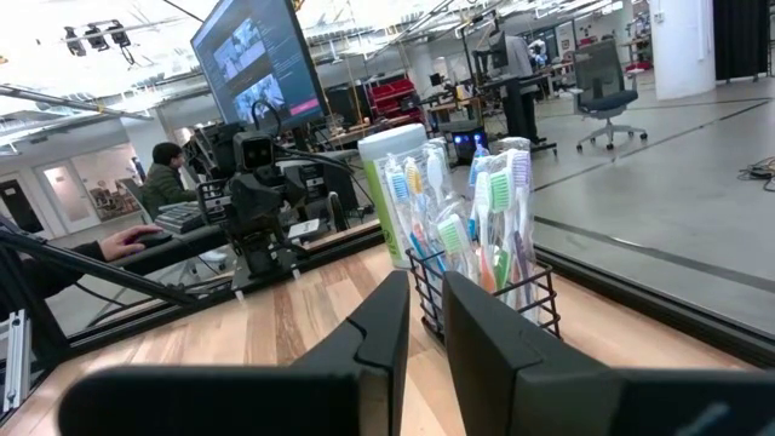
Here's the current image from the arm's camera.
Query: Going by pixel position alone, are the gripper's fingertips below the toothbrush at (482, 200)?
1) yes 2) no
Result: 1
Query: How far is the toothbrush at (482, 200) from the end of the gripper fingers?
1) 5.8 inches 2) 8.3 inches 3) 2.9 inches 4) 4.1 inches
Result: 2
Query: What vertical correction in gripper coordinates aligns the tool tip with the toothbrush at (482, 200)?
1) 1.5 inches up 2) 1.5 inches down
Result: 2
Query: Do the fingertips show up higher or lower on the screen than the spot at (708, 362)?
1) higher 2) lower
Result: 1
